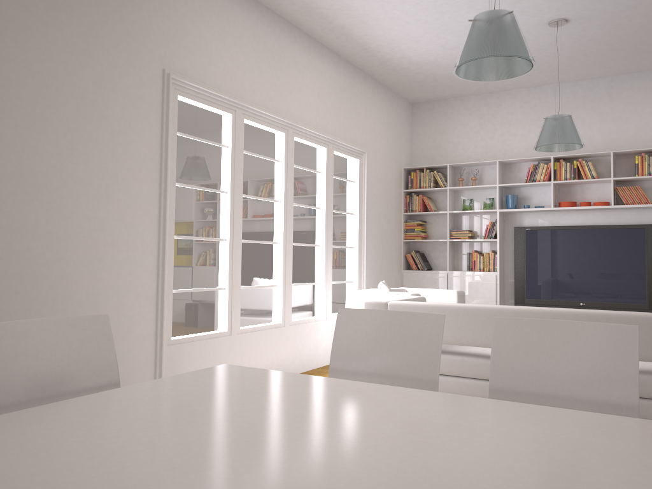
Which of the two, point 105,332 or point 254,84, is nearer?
point 105,332

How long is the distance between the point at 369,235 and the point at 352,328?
15.6 ft

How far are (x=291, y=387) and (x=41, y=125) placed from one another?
8.04 feet

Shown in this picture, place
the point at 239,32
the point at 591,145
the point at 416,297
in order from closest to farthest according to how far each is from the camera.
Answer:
the point at 416,297 < the point at 239,32 < the point at 591,145

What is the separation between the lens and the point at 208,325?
181 inches

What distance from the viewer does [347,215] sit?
22.0 ft

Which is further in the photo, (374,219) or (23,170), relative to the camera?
(374,219)

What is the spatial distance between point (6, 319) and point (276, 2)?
11.7 ft

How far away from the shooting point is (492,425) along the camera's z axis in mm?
1407

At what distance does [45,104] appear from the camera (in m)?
3.34

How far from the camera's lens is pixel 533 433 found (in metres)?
1.35

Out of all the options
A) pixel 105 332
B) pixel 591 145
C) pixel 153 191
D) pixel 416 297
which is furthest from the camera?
pixel 591 145

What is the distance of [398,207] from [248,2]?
378 centimetres

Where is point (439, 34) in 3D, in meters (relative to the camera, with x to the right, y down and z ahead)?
(1.17, -2.06, 5.86)

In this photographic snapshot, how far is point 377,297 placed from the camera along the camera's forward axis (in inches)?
216

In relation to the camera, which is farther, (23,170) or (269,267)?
(269,267)

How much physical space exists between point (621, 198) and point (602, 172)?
48cm

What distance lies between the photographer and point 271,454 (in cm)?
118

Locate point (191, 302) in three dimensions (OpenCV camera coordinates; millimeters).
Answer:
(-1054, 551, 4441)

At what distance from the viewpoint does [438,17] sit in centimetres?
547

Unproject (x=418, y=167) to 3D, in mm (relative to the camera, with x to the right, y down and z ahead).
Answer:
(1305, -923, 7950)

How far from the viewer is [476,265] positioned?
7521 millimetres

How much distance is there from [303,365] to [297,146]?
2.23 m
